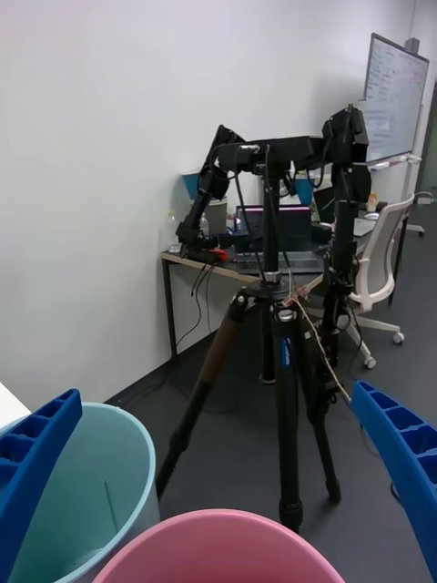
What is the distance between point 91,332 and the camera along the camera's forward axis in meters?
1.66

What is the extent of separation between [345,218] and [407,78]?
356.8cm

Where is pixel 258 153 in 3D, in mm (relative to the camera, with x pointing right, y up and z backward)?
(78, 254, -643)

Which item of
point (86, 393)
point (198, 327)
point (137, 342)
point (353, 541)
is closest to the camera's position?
point (353, 541)

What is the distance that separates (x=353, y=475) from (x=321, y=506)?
0.20 m

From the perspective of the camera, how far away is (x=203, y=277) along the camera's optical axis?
205.2cm

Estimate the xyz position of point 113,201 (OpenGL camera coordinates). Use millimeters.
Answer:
(-444, 405, -1562)

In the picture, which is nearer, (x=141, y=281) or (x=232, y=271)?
(x=232, y=271)

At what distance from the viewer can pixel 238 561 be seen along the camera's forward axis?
25.1 cm

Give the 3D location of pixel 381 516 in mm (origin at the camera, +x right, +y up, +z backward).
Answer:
(597, -796, -1261)

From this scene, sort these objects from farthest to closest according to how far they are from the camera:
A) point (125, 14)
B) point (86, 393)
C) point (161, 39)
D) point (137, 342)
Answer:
point (137, 342), point (86, 393), point (161, 39), point (125, 14)

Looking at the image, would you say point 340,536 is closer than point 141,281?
Yes

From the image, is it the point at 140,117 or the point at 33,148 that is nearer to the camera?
the point at 33,148

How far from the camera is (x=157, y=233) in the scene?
180.0 centimetres

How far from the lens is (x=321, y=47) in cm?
253.0

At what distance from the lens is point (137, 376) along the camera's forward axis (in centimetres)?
197.3

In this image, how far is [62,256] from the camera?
145.3 centimetres

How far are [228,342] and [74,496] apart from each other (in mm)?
477

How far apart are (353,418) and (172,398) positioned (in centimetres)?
90.6

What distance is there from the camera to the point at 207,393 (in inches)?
33.78

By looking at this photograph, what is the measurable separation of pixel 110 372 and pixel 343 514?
3.944ft

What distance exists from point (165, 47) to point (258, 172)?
1.27m

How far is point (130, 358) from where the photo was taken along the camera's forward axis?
1.90m
